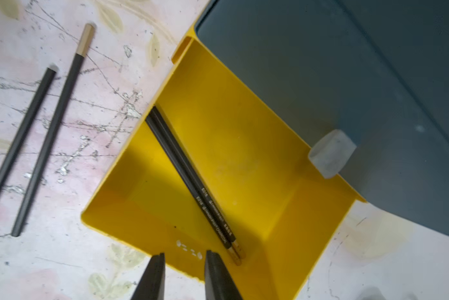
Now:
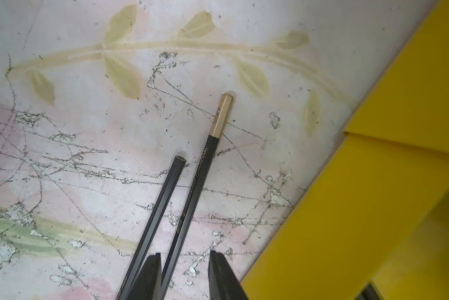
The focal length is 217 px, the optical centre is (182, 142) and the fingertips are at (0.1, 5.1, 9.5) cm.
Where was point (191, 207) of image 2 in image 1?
[59, 113]
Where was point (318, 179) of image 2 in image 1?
[159, 96]
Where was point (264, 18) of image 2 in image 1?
out of view
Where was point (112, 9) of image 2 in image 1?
out of view
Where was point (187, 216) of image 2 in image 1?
[55, 121]
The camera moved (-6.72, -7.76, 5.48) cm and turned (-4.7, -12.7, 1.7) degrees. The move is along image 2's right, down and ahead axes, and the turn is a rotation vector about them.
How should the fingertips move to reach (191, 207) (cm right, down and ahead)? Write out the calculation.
Match in image 1: (59, 113)
Lens distortion: small
Corrected for the turn = (59, 113) rotated by (4.7, 12.7, -1.7) degrees = (114, 101)
Parallax in y = 101 - 207 = -106 px
Pixels from centre = 101 - 142 = -41 px
Depth = (focal length * move down - pixels from centre * move ahead) / parallax = (217 * (-7.76) - (-41) * 5.48) / (-106) = (-1683.92 - (-224.68)) / (-106) = -1459.24 / (-106) = 13.8 cm
Right of the camera ~ 0.6 cm
Down from the camera ~ 3.9 cm
From the fingertips = (right, down, depth) - fingertips = (0.6, 3.9, 13.8) - (0.1, 5.1, 9.5) = (0.5, -1.2, 4.3) cm
Between the fingers? no
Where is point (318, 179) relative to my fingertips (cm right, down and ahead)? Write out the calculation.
Match in image 1: (159, 96)
Lens distortion: small
Corrected for the turn = (159, 96) rotated by (4.7, 12.7, -1.7) degrees = (206, 77)
Parallax in x = 206 - 318 = -112 px
Pixels from centre = 206 - 182 = 24 px
Depth = (focal length * move right - pixels from centre * move ahead) / parallax = (217 * (-6.72) - 24 * 5.48) / (-112) = (-1458.24 - 131.52) / (-112) = -1589.76 / (-112) = 14.2 cm
Right of the camera ~ 8.9 cm
Down from the camera ~ 2.2 cm
From the fingertips = (right, down, depth) - fingertips = (8.9, 2.2, 14.2) - (0.1, 5.1, 9.5) = (8.8, -2.9, 4.7) cm
Between the fingers? no
